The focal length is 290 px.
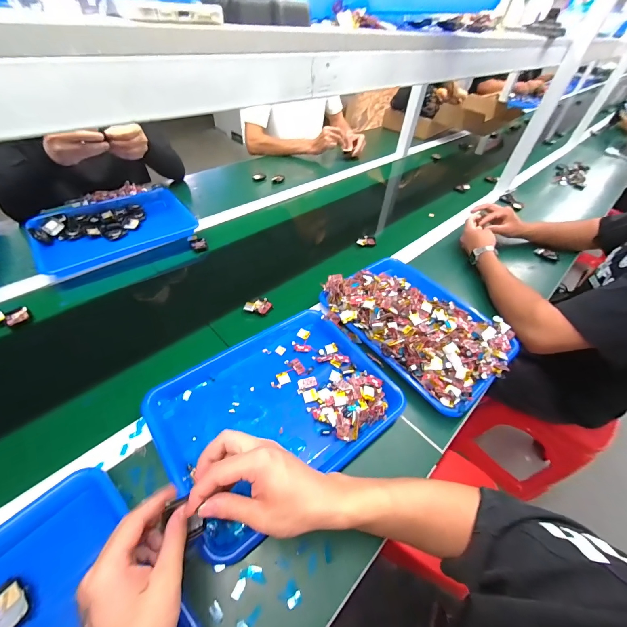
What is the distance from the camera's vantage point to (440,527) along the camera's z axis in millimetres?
305

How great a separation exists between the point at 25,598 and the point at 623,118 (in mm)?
2476

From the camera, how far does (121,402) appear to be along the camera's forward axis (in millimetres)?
450

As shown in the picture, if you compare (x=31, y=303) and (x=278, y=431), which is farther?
(x=31, y=303)

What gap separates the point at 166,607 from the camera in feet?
0.748

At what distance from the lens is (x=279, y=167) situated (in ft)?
3.676

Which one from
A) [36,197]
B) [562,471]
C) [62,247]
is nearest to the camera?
[62,247]

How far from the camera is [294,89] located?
30.5 cm

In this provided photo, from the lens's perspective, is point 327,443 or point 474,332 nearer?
point 327,443

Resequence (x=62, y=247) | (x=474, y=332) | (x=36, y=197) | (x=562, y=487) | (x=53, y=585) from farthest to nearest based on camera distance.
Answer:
1. (x=562, y=487)
2. (x=36, y=197)
3. (x=62, y=247)
4. (x=474, y=332)
5. (x=53, y=585)

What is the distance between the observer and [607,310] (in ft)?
1.668

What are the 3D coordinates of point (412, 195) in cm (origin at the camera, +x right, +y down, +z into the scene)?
(51.3, -61.1, 151.0)

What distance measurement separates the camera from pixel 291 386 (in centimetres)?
47.5

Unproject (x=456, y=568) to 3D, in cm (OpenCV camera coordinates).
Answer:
(15.0, 26.8, 30.6)

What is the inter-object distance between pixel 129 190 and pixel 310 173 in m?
0.586

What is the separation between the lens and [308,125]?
1.219 m

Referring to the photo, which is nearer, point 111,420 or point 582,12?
point 111,420

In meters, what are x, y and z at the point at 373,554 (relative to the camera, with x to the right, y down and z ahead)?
(0.071, 0.284, 0.342)

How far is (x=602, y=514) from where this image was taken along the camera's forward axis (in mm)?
1105

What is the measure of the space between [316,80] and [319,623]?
58.4cm

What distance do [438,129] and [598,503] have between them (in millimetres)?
1654

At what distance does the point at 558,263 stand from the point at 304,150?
2.936 feet

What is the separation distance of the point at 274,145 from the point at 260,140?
52mm
